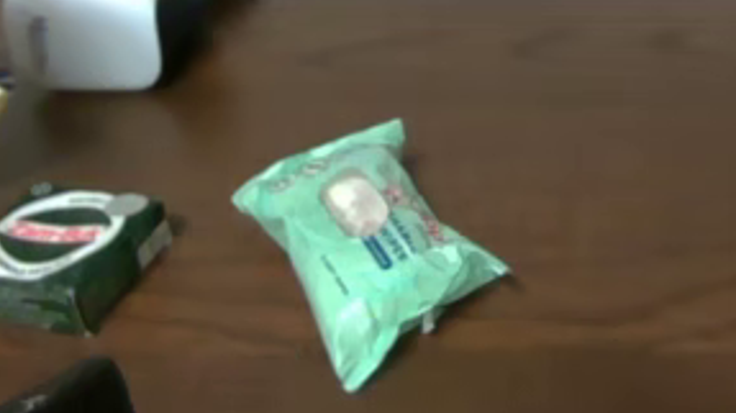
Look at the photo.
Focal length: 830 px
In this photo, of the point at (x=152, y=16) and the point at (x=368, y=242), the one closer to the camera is the point at (x=368, y=242).
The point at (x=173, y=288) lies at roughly 373 millimeters from the camera.
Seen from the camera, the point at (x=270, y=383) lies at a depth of 324 millimeters.
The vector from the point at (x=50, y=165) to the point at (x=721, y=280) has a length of 335 millimeters.
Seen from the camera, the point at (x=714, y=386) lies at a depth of 291 millimeters.
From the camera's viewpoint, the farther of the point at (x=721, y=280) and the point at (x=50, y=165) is the point at (x=50, y=165).
